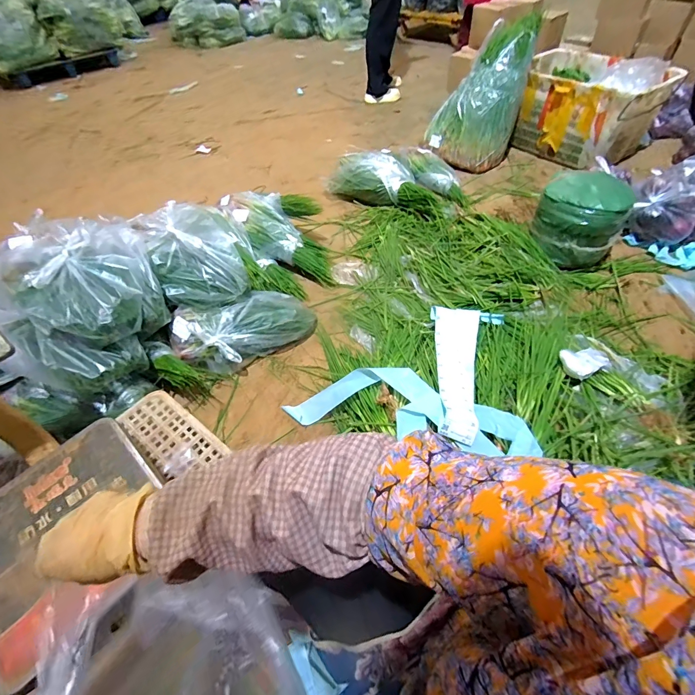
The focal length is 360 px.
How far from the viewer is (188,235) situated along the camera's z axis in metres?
1.084

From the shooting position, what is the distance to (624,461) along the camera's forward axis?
0.712m

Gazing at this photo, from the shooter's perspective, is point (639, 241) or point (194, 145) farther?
point (194, 145)

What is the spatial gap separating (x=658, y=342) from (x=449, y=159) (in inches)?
51.01

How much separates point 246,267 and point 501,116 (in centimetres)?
146.9

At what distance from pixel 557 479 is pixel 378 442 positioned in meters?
0.134

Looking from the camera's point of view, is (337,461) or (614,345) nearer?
(337,461)

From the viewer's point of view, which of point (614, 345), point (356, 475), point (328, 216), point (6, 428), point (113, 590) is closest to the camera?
point (356, 475)

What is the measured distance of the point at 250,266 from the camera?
3.860ft

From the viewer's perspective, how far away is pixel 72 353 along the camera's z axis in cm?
85.4

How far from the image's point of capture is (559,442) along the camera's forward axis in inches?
32.65

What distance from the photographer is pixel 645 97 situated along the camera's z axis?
1525mm

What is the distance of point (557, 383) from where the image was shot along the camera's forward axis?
0.943 m

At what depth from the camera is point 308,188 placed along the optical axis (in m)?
1.764

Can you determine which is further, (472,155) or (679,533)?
(472,155)

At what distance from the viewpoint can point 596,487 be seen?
0.578ft

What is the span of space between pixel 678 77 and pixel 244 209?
6.418 ft

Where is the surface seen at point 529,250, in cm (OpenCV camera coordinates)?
(66.9, -35.7, 131.7)

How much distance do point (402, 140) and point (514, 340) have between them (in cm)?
161.5

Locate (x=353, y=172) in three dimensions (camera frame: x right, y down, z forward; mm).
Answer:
(29, -813, 1666)

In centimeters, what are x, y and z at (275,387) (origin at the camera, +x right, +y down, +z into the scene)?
(-21.5, 11.9, 107.3)

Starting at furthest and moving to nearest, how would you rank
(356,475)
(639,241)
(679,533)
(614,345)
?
(639,241) > (614,345) > (356,475) > (679,533)

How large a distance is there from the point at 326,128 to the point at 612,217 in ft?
5.649
